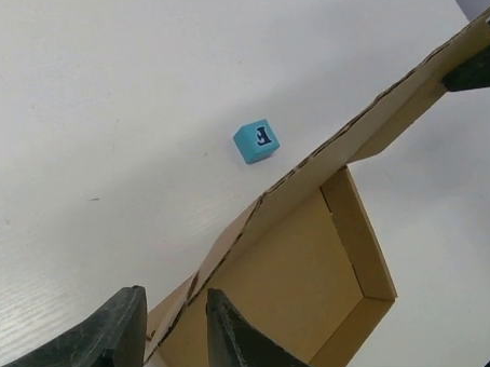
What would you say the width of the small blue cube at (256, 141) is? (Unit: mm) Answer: roughly 33mm
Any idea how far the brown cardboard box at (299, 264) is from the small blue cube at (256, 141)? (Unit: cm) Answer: roughly 11.4cm
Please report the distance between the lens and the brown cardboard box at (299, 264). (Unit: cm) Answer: roughly 35.0cm
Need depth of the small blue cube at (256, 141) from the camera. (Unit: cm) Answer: roughly 37.2cm
